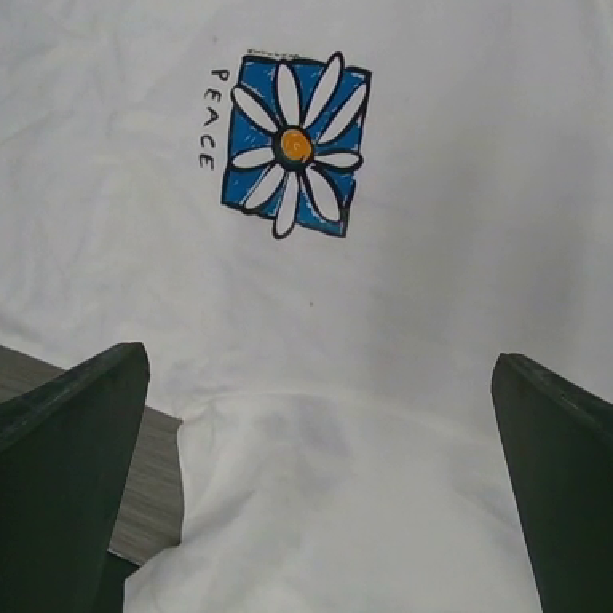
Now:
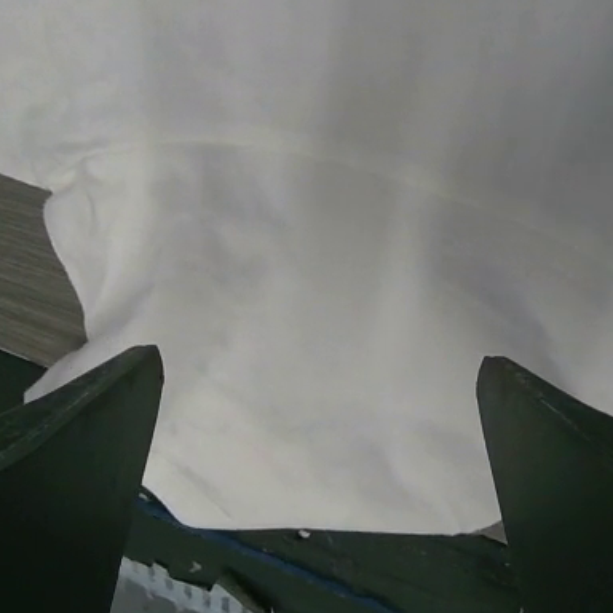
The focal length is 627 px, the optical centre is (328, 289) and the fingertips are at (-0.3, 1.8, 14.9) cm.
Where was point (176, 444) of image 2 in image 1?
out of view
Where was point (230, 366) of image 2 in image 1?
[300, 561]
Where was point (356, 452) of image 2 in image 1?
out of view
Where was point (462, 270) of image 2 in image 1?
[476, 490]
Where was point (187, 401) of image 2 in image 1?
[262, 593]
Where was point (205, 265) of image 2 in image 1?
[294, 479]
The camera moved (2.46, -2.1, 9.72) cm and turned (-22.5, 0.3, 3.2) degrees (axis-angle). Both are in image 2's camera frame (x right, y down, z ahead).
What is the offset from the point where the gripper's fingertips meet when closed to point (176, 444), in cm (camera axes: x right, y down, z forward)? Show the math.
In image 1: out of view, so can't triangulate
Depth ≈ 24.7 cm
Right of the camera = (x - centre x) * depth / focal length = (176 - 328) * 24.7 / 627 = -6.0 cm
Down from the camera = (y - centre y) * depth / focal length = (444 - 289) * 24.7 / 627 = 6.1 cm
Offset = (right, down, depth) - fingertips = (-6.0, 6.1, 24.7) - (-0.3, 1.8, 14.9) = (-5.7, 4.3, 9.8) cm
If I closed now, would that point be between the fingertips? no
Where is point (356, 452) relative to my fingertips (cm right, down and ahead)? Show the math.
In image 1: out of view, so can't triangulate
Depth ≈ 23.2 cm
Right of the camera = (x - centre x) * depth / focal length = (356 - 328) * 23.2 / 627 = 1.0 cm
Down from the camera = (y - centre y) * depth / focal length = (452 - 289) * 23.2 / 627 = 6.0 cm
Offset = (right, down, depth) - fingertips = (1.0, 6.0, 23.2) - (-0.3, 1.8, 14.9) = (1.3, 4.2, 8.3) cm
If I closed now, would that point be between the fingertips? no
